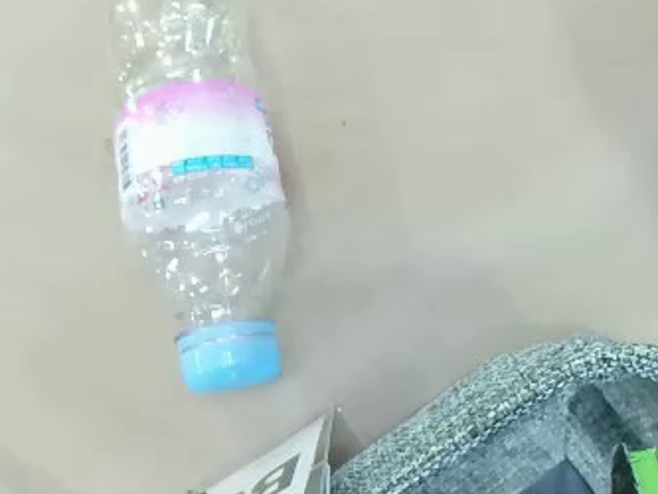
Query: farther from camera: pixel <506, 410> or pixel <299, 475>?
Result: Pixel <299, 475>.
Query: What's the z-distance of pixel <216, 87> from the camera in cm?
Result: 22.5cm.
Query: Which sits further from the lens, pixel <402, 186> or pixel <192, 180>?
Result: Pixel <402, 186>.
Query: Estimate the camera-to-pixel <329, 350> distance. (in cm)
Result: 24.9cm.
